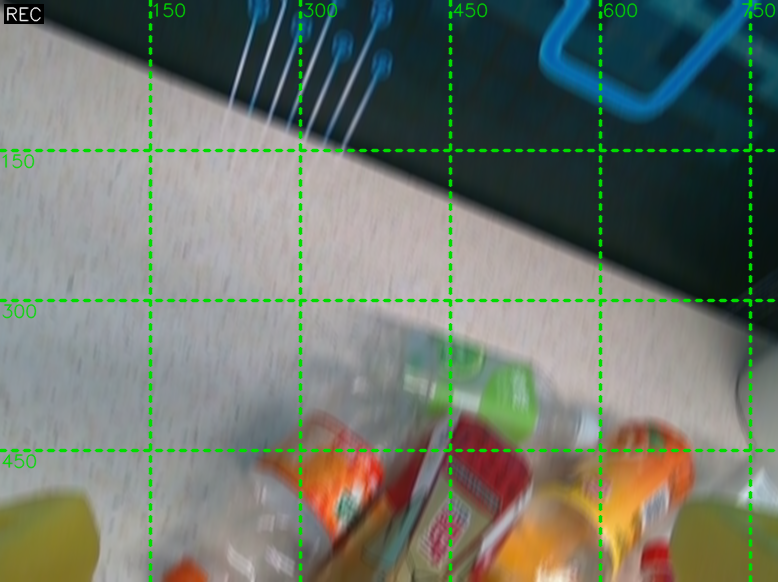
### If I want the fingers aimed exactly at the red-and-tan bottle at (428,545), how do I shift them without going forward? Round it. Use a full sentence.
To line the gripper up with the red-and-tan bottle at (428,545), it should move 0.02 m to the right and 0.14 m down.

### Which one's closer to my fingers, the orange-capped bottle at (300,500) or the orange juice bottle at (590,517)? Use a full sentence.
Measured against the orange-capped bottle at (300,500) and the orange juice bottle at (590,517), the gripper tips sit closer to the orange-capped bottle.

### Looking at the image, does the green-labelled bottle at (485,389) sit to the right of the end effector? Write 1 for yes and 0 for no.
1

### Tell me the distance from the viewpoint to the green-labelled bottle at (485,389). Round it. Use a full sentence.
In this image, the depth of the green-labelled bottle at (485,389) is roughly 0.36 m.

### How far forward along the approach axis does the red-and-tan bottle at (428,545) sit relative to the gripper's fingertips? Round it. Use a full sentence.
For the fingertips to be even with the red-and-tan bottle at (428,545), the arm must advance 0.12 m.

